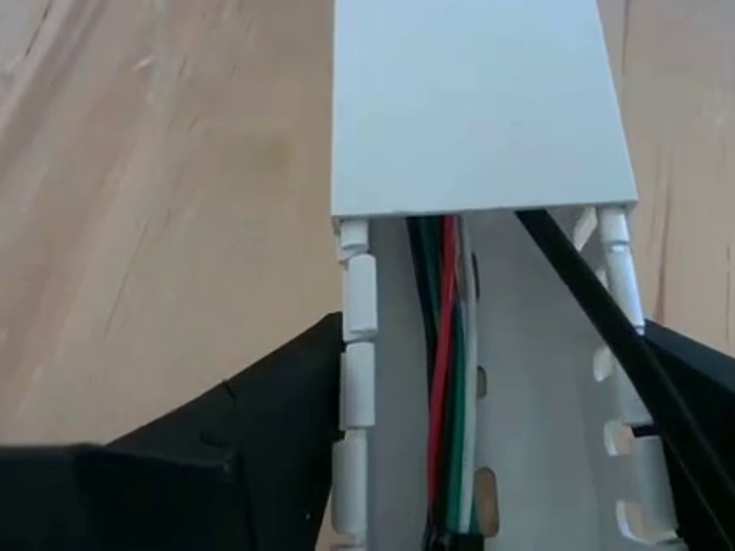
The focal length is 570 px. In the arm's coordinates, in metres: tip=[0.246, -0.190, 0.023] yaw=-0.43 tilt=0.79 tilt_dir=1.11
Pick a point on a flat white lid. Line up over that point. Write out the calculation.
Flat white lid: at (473, 62)
Going straight down, the gripper lands at: (469, 340)
Offset right in the image ≈ 0.000 m
Offset up in the image ≈ 0.044 m
Image right, in the arm's axes = (cos(yaw), sin(yaw)) = (cos(-0.43), sin(-0.43)) = (0.909, -0.417)
Image up, in the arm's axes = (-sin(yaw), cos(yaw)) = (0.417, 0.909)
Move = offset right × image right + offset up × image up = 0.000 × (0.909, -0.417) + 0.044 × (0.417, 0.909) = (0.018, 0.040) m
New position = tip + move = (0.246, -0.190) + (0.018, 0.040) = (0.264, -0.150) m
Length of the move = √(0.018² + 0.040²) = 0.044 m
Lined up to begin with (within 0.02 m)? 0.044 ≥ 0.02, so no
